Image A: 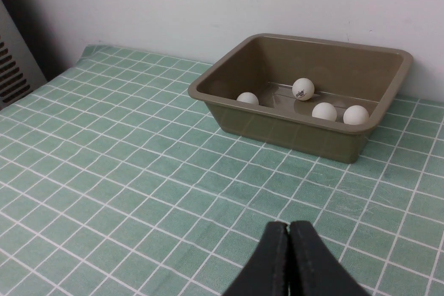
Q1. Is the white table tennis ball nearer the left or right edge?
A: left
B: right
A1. B

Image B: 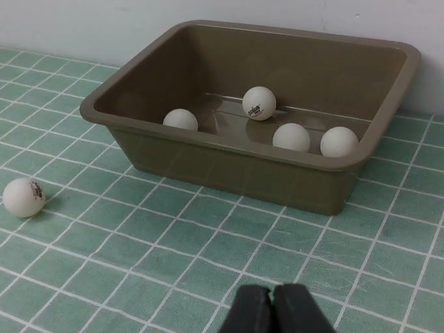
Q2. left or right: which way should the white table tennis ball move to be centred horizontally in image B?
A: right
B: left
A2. A

